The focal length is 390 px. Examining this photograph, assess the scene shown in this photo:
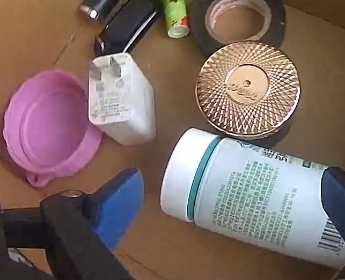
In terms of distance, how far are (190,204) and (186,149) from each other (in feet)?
0.10

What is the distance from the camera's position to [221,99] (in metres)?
0.23

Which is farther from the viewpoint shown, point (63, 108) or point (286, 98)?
point (63, 108)

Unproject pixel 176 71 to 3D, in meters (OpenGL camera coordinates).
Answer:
(0.003, 0.051, -0.292)

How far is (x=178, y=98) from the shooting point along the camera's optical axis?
28.6 cm

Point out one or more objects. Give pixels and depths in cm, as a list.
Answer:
- pink lid [52,129]: 30.3 cm
- green tube [174,5]: 29.3 cm
- black key fob [129,25]: 29.8 cm
- white charger plug [118,100]: 24.6 cm
- black tape roll [239,19]: 29.1 cm
- gold round case [249,89]: 23.0 cm

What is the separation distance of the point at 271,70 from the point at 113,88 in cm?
9.8

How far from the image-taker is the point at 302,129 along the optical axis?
0.854ft

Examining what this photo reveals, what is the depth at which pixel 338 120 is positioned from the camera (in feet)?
0.84

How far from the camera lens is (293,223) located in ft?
0.63

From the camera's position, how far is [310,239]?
0.19 meters

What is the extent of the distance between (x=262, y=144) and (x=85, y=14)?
0.18 meters

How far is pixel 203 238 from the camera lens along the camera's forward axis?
0.856ft

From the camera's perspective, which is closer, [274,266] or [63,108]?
[274,266]

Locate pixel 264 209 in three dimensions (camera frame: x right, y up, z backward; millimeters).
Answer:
(46, -36, -197)

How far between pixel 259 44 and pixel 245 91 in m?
0.03

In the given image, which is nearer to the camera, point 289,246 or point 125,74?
point 289,246

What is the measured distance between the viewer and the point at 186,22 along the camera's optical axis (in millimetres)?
294
